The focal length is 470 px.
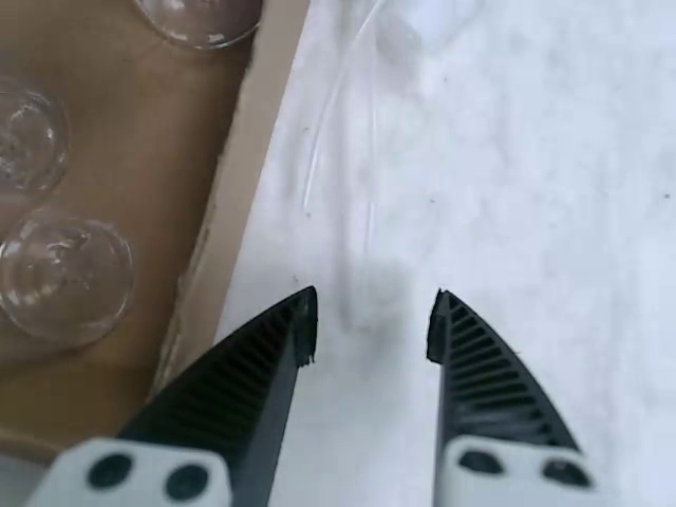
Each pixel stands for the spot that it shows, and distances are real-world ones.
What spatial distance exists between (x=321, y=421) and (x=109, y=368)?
0.212 feet

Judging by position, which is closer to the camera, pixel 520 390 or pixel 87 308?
pixel 520 390

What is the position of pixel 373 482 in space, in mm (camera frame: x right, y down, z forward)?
(7, 67, 140)

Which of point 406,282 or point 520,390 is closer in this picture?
point 520,390

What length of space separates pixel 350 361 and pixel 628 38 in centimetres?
13.2

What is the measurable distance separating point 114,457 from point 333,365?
75mm

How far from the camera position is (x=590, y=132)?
0.146 meters

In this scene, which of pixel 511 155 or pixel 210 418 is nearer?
pixel 210 418

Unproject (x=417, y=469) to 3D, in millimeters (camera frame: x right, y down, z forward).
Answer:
(20, 63, 140)

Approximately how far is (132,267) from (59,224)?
25mm

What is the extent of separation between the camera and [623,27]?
0.148m

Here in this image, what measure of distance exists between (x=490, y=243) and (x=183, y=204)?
0.307ft

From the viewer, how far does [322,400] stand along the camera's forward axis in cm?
14.1

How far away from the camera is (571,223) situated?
144mm

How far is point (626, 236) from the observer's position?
0.144m

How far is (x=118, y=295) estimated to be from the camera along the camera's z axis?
14.2 cm

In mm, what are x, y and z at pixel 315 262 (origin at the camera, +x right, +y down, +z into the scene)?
(-10, 3, 143)

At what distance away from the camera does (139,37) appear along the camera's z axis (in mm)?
146

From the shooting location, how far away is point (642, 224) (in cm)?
14.4

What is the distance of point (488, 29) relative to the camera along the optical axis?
0.485 feet

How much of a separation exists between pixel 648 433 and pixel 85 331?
0.552 ft
